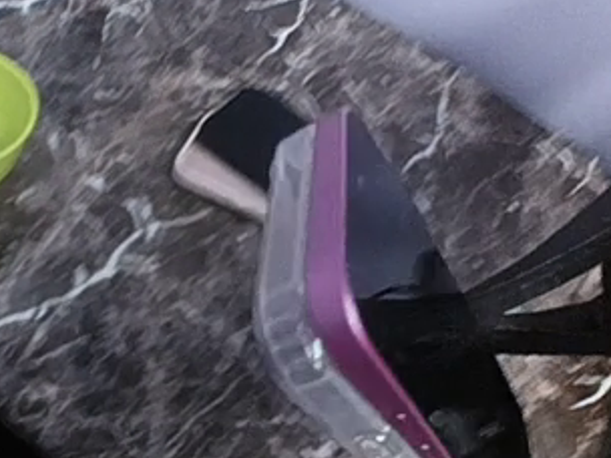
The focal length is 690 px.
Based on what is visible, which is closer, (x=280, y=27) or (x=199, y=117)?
(x=199, y=117)

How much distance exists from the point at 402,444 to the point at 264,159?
344 mm

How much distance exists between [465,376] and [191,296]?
23.0 cm

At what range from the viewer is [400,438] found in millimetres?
141

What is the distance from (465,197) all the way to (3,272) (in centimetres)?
35.5

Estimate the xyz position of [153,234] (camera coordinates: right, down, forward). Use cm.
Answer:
(-9.3, 0.3, 41.6)

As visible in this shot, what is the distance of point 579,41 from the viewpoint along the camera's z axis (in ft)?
2.24

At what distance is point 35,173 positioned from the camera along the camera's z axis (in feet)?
1.35

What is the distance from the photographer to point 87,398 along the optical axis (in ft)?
1.09

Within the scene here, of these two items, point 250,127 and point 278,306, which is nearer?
point 278,306

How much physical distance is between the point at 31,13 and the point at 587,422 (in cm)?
52.8

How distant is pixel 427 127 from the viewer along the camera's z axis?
0.59 m

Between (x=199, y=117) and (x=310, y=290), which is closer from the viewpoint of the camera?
(x=310, y=290)

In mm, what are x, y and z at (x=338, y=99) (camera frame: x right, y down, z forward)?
(29, -109, 577)

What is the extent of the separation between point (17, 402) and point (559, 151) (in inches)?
21.44

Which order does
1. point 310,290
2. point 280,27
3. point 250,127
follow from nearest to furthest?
1. point 310,290
2. point 250,127
3. point 280,27

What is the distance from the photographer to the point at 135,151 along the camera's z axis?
455 mm

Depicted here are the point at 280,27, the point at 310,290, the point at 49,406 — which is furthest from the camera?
the point at 280,27

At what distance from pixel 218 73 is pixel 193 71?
2.0 centimetres

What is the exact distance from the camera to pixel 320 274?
0.418 ft

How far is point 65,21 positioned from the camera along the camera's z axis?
1.718ft

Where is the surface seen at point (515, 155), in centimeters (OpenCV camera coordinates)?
(19.5, -6.5, 61.7)

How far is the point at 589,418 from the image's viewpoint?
0.44 m
